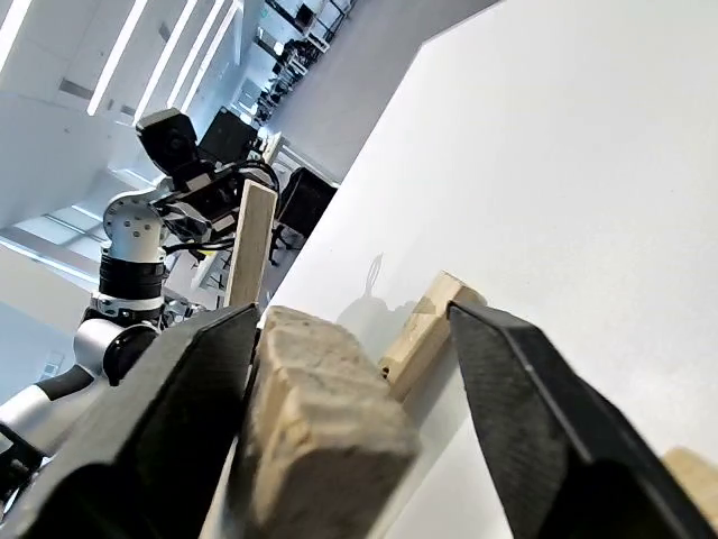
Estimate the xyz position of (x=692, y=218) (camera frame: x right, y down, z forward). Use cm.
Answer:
(18.6, -4.0, 18.6)

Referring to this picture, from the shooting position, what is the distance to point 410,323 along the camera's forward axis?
1.005ft

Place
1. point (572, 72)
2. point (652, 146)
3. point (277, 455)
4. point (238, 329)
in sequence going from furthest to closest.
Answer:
point (572, 72)
point (652, 146)
point (238, 329)
point (277, 455)

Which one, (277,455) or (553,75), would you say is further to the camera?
(553,75)

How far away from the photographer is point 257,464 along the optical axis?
0.066m

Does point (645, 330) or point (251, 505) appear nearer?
point (251, 505)

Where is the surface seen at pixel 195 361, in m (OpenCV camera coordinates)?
(-0.030, 0.013, 0.064)

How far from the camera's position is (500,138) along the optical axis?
1.187 feet

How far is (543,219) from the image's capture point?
26.9cm

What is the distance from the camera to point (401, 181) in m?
0.512

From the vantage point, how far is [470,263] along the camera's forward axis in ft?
1.029

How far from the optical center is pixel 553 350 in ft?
0.213

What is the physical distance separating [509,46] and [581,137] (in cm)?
24.1

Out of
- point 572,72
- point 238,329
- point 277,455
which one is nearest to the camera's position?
point 277,455

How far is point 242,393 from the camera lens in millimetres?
83

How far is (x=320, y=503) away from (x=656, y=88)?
339mm

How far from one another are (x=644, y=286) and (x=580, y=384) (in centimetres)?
17.9

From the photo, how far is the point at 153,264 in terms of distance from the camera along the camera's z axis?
0.422 metres

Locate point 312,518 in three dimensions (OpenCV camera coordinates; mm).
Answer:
(-8, 42, 64)

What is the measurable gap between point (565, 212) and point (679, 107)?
0.092m

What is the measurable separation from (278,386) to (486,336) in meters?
0.046

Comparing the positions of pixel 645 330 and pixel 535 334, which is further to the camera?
pixel 645 330

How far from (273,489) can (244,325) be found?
0.039 m
